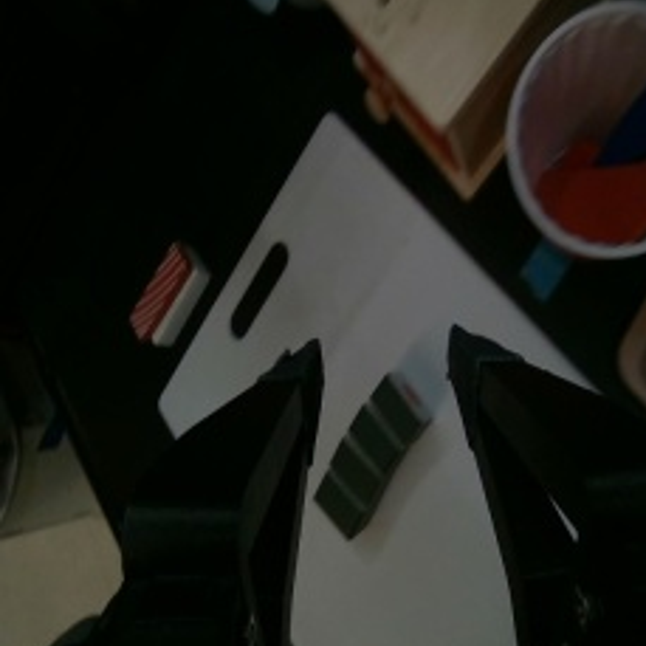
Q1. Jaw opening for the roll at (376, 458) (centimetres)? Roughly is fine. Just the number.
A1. 4

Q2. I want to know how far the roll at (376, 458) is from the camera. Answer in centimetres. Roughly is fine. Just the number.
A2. 31

